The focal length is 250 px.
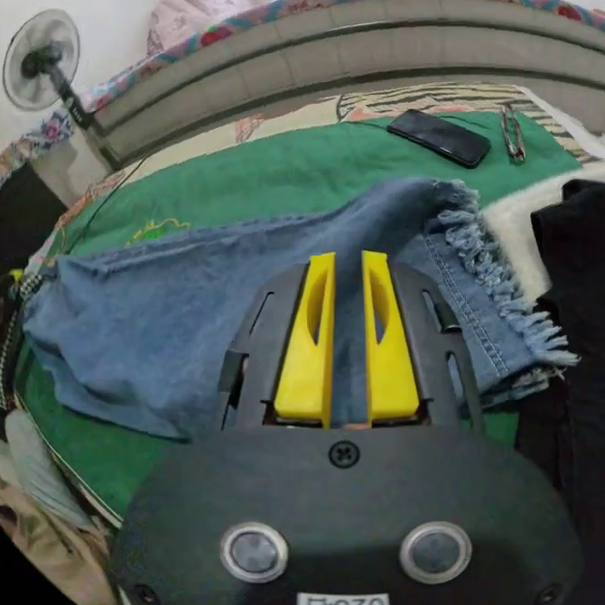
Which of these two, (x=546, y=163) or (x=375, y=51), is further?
(x=375, y=51)

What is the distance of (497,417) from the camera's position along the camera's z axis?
7.82 inches

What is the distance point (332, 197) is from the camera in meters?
0.409

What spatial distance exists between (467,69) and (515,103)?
764 mm

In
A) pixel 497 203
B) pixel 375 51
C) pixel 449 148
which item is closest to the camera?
pixel 497 203

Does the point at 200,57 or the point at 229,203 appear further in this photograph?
the point at 200,57

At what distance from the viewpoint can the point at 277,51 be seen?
0.875m

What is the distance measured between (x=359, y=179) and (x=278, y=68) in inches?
44.97

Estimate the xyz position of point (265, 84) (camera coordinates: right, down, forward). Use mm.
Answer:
(-258, -1146, 1045)

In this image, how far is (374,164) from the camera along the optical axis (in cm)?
41.3

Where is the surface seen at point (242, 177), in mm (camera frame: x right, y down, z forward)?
(-148, -279, 533)

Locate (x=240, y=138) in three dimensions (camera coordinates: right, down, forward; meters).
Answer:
(-0.215, -0.498, 0.682)

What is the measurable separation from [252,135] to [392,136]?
1.473 ft

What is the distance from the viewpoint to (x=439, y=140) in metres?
0.375

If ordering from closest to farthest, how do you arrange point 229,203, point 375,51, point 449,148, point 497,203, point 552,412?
point 552,412
point 497,203
point 449,148
point 229,203
point 375,51

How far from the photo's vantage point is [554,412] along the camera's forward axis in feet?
0.504

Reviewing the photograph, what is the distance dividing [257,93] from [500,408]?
5.298ft

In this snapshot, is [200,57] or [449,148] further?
[200,57]

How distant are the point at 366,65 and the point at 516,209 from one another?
4.085 feet

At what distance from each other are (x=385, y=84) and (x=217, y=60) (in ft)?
3.038

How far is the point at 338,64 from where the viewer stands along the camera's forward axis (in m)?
0.896

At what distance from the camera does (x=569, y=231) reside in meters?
0.164

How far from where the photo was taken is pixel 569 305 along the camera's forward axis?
0.164 m
